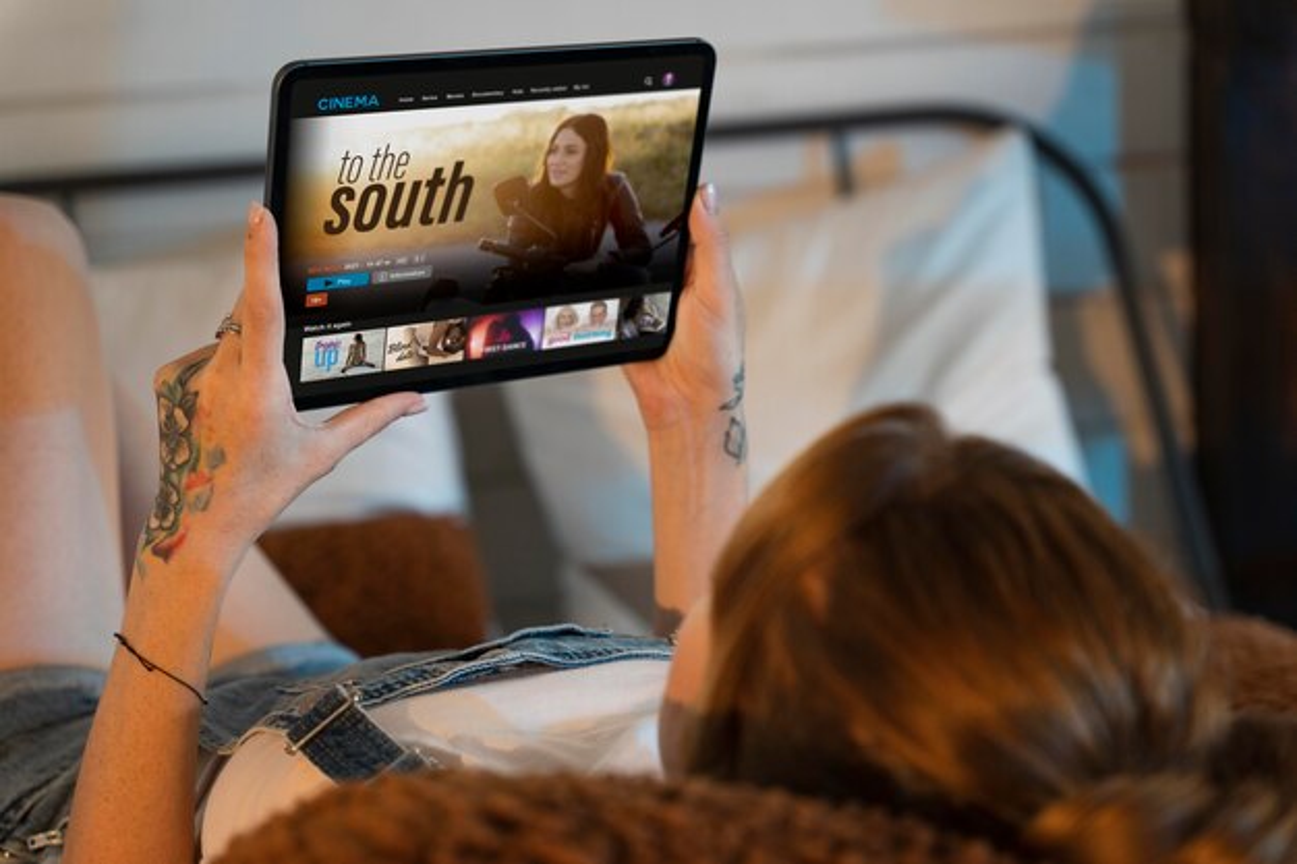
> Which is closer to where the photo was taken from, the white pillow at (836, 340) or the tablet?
The tablet.
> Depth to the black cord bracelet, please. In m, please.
1.44 m.
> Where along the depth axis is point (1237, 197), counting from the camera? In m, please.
2.32 m.
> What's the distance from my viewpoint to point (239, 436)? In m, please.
1.42 m.
